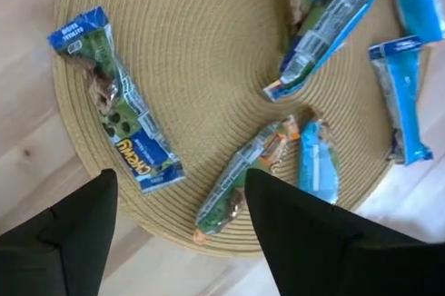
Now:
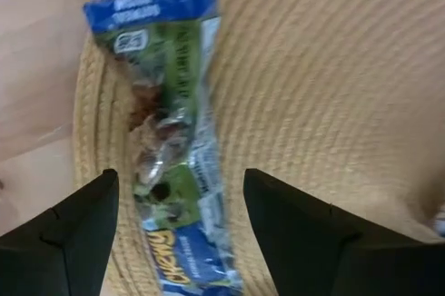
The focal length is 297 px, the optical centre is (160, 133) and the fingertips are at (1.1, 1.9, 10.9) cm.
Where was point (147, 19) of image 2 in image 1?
[79, 34]
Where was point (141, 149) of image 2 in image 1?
[97, 96]
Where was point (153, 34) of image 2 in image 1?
[83, 40]
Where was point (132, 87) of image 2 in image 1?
[83, 68]
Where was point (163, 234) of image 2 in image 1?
[125, 142]
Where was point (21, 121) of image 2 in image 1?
[29, 110]
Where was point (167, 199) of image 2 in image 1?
[120, 121]
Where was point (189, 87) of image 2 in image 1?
[108, 58]
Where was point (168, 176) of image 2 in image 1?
[116, 109]
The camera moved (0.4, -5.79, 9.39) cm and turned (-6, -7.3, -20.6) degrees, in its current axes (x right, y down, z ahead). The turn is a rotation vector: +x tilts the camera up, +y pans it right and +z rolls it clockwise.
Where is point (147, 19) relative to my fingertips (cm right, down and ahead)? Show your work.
Match in image 1: (79, 34)
Lens distortion: small
Without the rotation = (79, 34) rotated by (6, 7.3, 20.6) degrees = (161, -16)
Shift in y = -16 - 19 = -35 px
Pixels from centre = -16 - 133 = -149 px
Depth = (focal length · move down - pixels from centre · move ahead) / shift = (297 · (-5.79) - (-149) · 9.39) / (-35) = (-1719.63 - (-1399.11)) / (-35) = -320.52 / (-35) = 9.2 cm
Right of the camera = (x - centre x) · depth / focal length = (147 - 160) · 9.2 / 297 = -0.4 cm
Down from the camera = (y - centre y) · depth / focal length = (19 - 133) · 9.2 / 297 = -3.5 cm
From the fingertips = (right, down, depth) - fingertips = (-0.4, -3.5, 9.2) - (1.1, 1.9, 10.9) = (-1.5, -5.4, -1.7) cm
Would closing now pinch that exact spot? no
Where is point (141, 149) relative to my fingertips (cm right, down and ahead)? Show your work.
Match in image 1: (97, 96)
Lens distortion: small
Without the rotation = (97, 96) rotated by (6, 7.3, 20.6) degrees = (157, 52)
Shift in y = 52 - 149 = -97 px
Pixels from centre = 52 - 133 = -81 px
Depth = (focal length · move down - pixels from centre · move ahead) / shift = (297 · (-5.79) - (-81) · 9.39) / (-97) = (-1719.63 - (-760.59)) / (-97) = -959.04 / (-97) = 9.9 cm
Right of the camera = (x - centre x) · depth / focal length = (141 - 160) · 9.9 / 297 = -0.6 cm
Down from the camera = (y - centre y) · depth / focal length = (149 - 133) · 9.9 / 297 = 0.5 cm
From the fingertips = (right, down, depth) - fingertips = (-0.6, 0.5, 9.9) - (1.1, 1.9, 10.9) = (-1.7, -1.4, -1.0) cm
Would closing now pinch that exact spot? maybe
